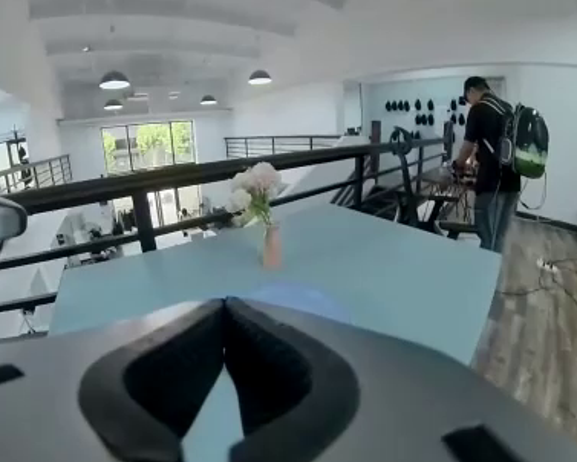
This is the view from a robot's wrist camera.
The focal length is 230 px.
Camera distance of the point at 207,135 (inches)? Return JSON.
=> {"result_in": 229.2}
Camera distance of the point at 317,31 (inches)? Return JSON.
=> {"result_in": 165.5}
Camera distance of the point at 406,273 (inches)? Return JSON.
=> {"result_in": 26.0}
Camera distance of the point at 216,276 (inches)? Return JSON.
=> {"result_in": 24.4}
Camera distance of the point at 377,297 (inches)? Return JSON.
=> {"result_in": 22.5}
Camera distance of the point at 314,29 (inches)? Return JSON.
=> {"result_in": 165.9}
